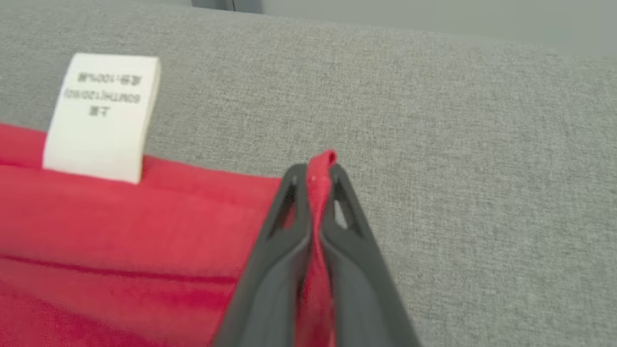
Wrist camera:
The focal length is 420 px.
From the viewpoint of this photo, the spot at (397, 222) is 184 mm away.
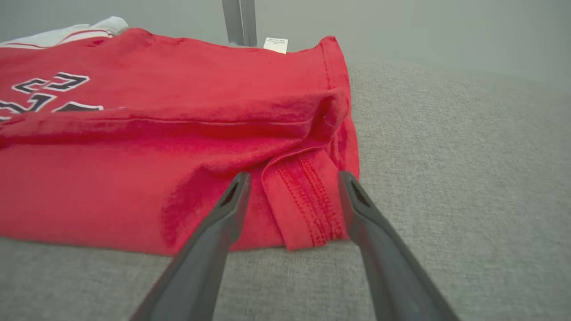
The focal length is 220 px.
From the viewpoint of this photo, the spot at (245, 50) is 243 mm away.
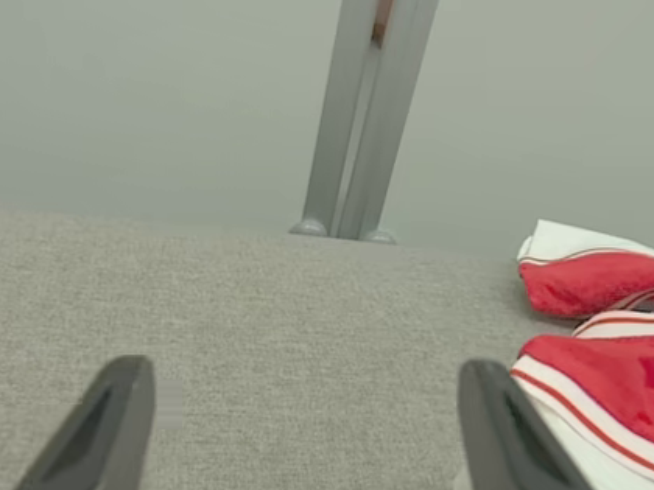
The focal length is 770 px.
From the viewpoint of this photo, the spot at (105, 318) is 312 mm away.
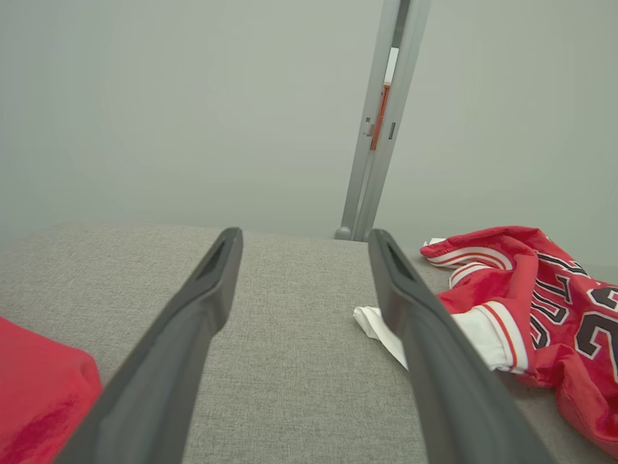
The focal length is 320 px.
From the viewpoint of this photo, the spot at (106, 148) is 653 mm away.
